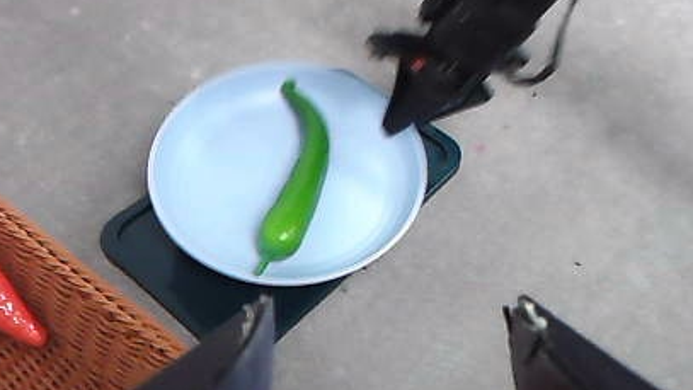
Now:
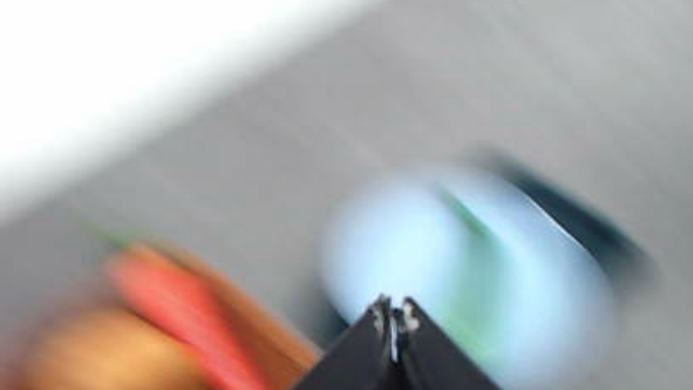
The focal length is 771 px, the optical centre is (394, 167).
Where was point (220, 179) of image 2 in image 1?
[5, 83]
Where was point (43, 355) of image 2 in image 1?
out of view
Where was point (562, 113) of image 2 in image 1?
[395, 12]
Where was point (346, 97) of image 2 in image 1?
out of view
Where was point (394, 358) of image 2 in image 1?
on the gripper
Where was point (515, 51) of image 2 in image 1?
out of view
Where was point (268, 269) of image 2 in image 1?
[64, 187]
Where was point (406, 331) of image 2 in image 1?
on the gripper
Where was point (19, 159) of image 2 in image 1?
out of view
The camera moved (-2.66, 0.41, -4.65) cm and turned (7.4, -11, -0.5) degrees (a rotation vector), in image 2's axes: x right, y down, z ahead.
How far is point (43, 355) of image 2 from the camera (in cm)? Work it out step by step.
Match in image 1: out of view, so can't triangulate
Depth by eye ≈ 57.6 cm
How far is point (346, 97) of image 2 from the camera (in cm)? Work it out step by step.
Match in image 1: out of view, so can't triangulate
Depth by eye ≈ 86.5 cm
